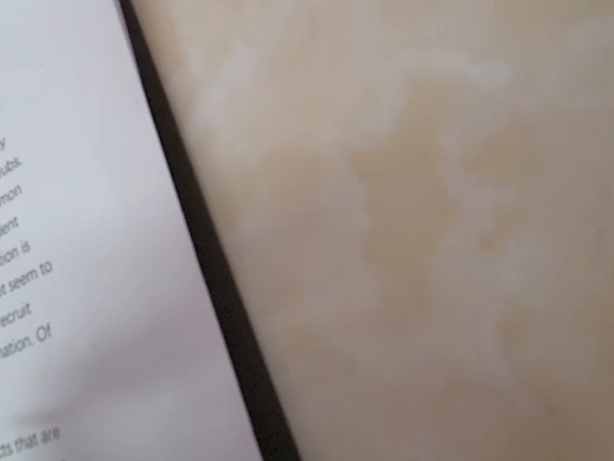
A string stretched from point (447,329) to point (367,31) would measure 5.3 centimetres.
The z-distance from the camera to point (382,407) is 10.3 centimetres.
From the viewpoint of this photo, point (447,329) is 10.4 centimetres away.
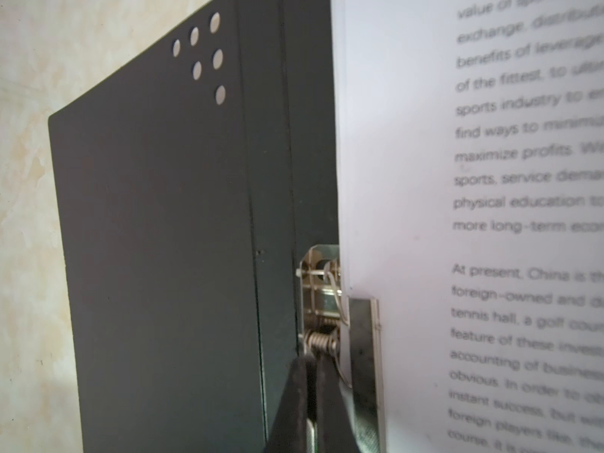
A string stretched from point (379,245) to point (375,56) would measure 6.3 centimetres.
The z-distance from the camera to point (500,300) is 8.0 centimetres.
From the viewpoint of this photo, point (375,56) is 8.8 centimetres away.
